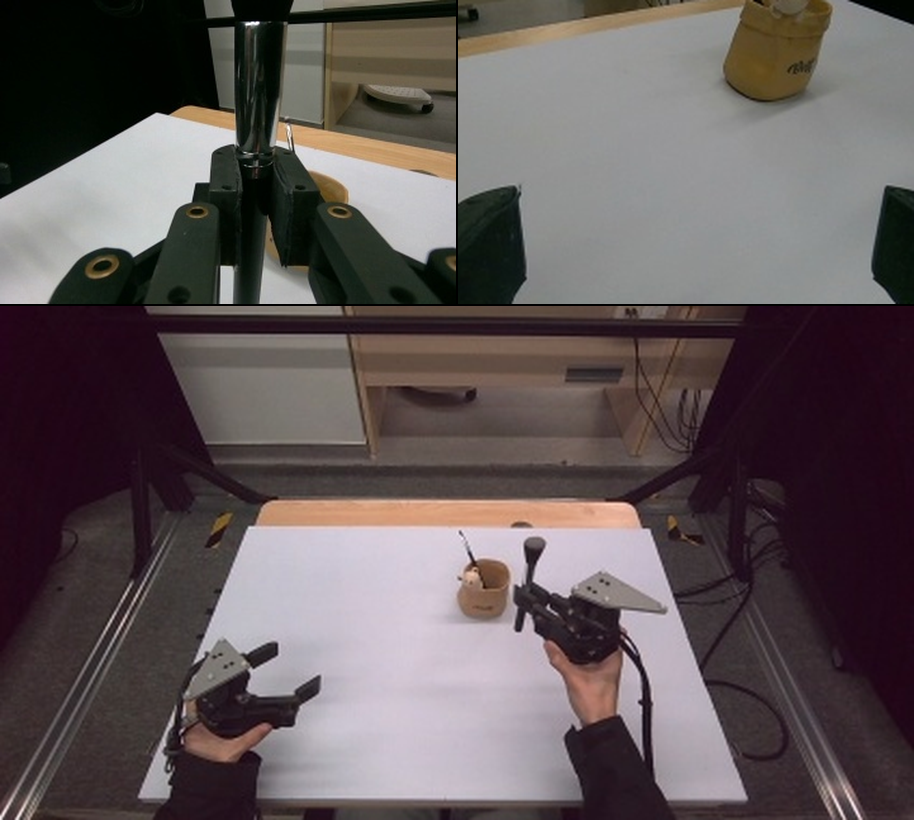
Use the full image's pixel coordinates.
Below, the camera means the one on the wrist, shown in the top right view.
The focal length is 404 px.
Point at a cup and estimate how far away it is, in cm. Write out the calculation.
Pixel: (776, 51)
Endpoints: (736, 30), (815, 57)
Size in pixels = sqrt((815 - 736)^2 + (57 - 30)^2) = 83 px
Actual size: about 7.2 cm
Depth = focal length * actual size / size in pixels = 404 * 7.2 / 83 = 35.0 cm
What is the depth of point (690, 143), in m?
0.308
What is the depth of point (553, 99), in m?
0.343
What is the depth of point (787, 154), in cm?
30.6
